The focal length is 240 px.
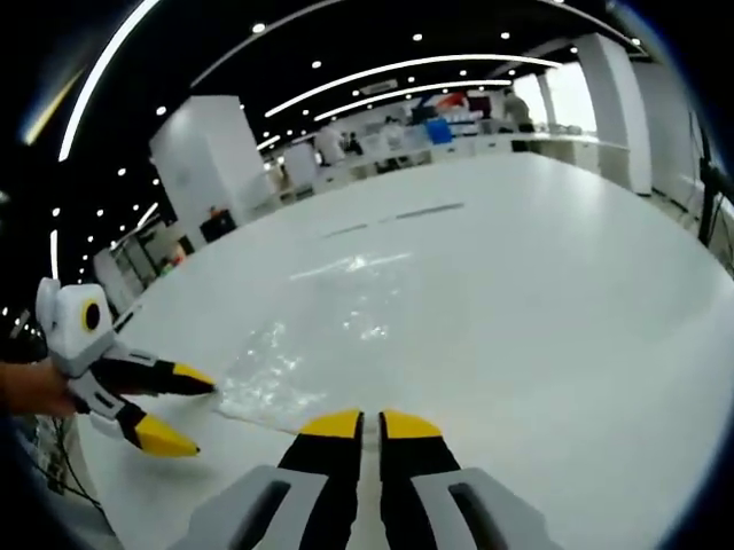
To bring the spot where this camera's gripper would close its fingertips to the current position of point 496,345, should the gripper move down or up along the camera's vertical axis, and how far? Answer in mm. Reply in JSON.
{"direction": "up", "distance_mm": 20}

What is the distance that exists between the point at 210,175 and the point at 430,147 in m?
2.170

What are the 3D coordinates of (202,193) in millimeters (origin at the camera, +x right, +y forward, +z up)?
(-1772, 2001, 1073)

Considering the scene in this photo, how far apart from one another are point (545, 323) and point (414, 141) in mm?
2361

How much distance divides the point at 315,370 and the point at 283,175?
243.1 centimetres

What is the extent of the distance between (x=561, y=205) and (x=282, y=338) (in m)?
0.433

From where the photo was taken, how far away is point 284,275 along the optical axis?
1.156 ft

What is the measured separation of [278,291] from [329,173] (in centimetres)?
207.6

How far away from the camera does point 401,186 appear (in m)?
0.617

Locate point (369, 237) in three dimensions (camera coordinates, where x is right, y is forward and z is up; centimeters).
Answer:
(0.3, 36.6, 8.5)

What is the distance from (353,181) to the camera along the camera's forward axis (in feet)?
6.661

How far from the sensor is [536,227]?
0.246 m

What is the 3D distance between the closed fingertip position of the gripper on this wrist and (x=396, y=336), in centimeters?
6.1

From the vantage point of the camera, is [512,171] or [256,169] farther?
[256,169]

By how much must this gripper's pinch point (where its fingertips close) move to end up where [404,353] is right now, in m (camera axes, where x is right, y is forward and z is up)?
(0.014, 0.039, 0.013)

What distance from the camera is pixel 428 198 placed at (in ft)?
1.485

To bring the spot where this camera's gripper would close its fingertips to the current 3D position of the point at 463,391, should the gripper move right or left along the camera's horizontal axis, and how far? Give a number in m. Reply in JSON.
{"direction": "right", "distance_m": 0.045}

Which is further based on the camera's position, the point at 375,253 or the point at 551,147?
the point at 551,147

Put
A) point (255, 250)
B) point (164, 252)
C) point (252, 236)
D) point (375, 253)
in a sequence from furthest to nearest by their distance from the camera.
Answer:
point (164, 252) → point (252, 236) → point (255, 250) → point (375, 253)

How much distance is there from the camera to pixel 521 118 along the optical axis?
100.17 inches

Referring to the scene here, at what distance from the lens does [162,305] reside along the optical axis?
53.8 centimetres

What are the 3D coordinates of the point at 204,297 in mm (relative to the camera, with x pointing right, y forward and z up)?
(-337, 422, -9)

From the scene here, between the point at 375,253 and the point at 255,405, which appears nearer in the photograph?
the point at 255,405

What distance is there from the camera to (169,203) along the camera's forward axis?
2090 millimetres

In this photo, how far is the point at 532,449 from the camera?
8.2 cm

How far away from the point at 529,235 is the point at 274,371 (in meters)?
0.306

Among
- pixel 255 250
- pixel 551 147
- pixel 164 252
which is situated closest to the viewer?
pixel 255 250
